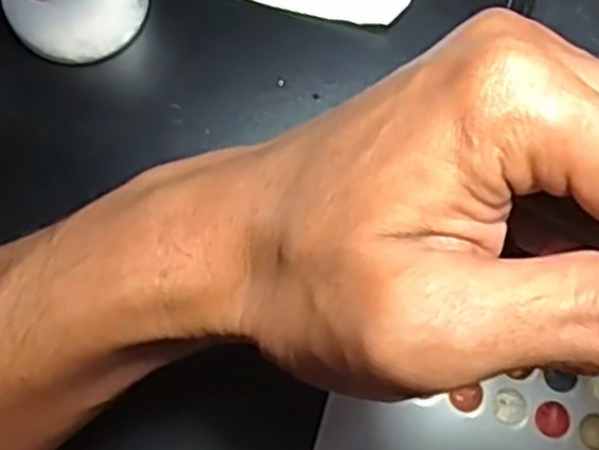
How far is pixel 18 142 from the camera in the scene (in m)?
0.311

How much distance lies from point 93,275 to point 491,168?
93mm

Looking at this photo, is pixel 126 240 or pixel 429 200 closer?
pixel 429 200

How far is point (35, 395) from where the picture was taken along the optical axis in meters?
0.204

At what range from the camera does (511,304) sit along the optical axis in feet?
0.477

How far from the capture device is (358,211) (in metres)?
0.164

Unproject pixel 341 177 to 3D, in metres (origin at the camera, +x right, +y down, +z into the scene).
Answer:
(0.009, -0.010, 0.169)

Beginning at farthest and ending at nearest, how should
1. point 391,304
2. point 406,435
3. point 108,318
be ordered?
point 406,435 → point 108,318 → point 391,304

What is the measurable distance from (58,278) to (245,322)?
4.5cm

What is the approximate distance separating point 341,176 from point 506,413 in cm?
13.1

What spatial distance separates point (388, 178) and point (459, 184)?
1.4 cm

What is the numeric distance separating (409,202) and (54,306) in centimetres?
8.6

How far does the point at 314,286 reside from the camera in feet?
0.551

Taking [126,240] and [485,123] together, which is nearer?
[485,123]

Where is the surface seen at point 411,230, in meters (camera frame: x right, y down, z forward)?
(0.022, 0.001, 0.160)

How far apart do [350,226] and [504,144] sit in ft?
0.112

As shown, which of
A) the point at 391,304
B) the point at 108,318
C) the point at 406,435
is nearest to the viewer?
the point at 391,304

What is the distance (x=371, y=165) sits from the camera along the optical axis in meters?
0.166

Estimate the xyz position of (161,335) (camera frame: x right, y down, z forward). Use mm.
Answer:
(-31, 24, 193)

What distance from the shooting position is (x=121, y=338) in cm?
19.3

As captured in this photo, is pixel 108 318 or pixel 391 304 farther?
pixel 108 318

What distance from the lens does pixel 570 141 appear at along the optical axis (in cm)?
15.3

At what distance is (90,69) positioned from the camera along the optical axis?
30.7cm
